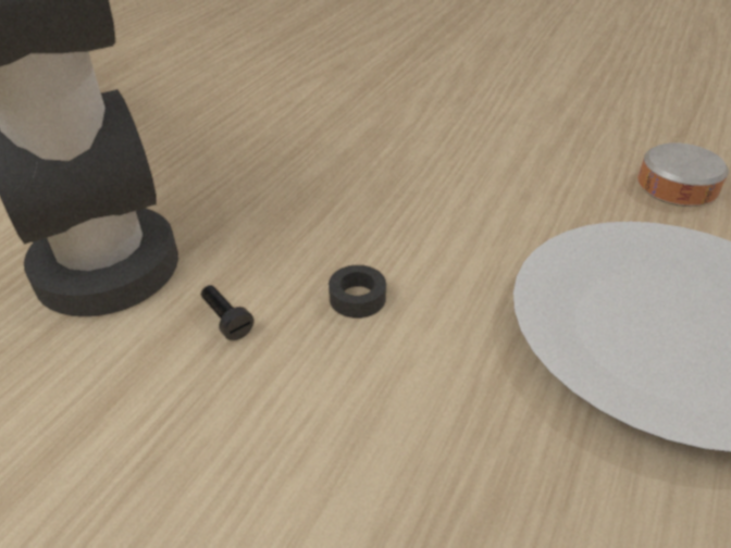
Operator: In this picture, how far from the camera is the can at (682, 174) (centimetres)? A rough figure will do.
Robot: 68
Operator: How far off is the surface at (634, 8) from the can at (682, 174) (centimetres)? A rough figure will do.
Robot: 65
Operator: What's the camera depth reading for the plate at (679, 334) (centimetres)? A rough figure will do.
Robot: 55
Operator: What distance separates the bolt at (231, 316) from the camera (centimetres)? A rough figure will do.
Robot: 53
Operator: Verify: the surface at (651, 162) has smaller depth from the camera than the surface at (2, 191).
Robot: no
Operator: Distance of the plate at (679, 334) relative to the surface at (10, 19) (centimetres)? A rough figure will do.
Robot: 56
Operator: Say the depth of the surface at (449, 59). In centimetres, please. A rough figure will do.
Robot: 101
